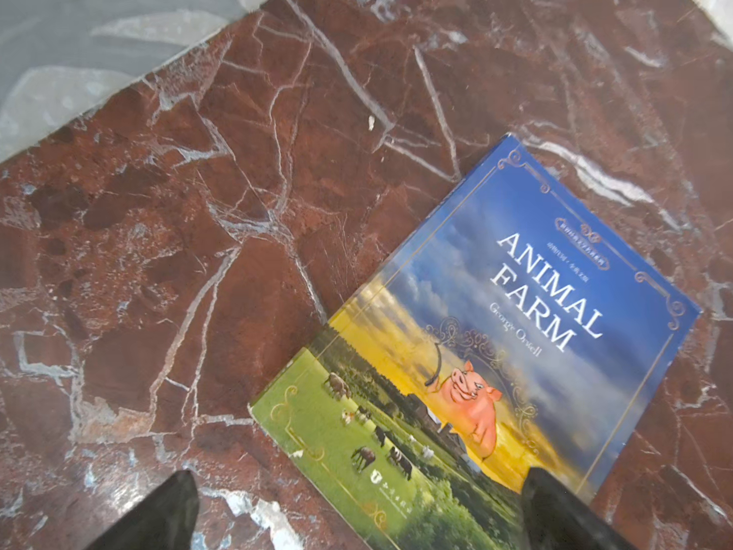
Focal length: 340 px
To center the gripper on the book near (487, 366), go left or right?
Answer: Right.
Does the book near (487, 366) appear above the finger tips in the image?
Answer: Yes.
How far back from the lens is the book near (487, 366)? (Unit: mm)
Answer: 178 mm.
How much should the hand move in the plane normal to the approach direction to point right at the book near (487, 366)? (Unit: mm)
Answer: Right: 69 mm; down: 23 mm.
